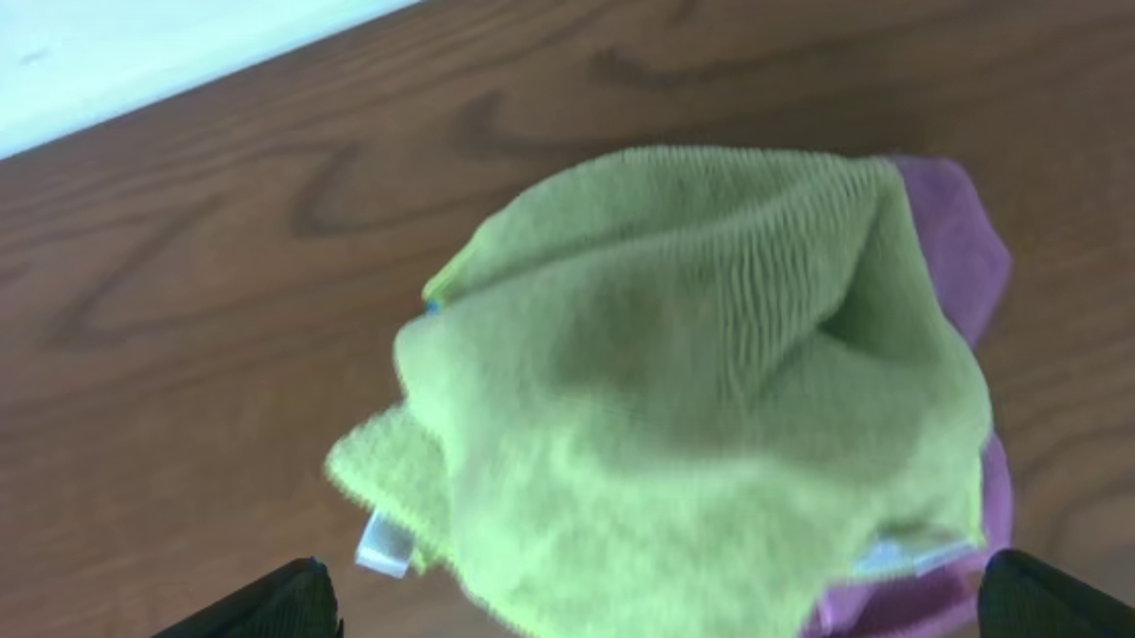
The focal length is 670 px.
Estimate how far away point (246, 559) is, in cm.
30.3
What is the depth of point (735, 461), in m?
0.163
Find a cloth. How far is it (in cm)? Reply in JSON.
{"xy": [694, 412], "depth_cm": 16.3}
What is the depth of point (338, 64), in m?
0.334
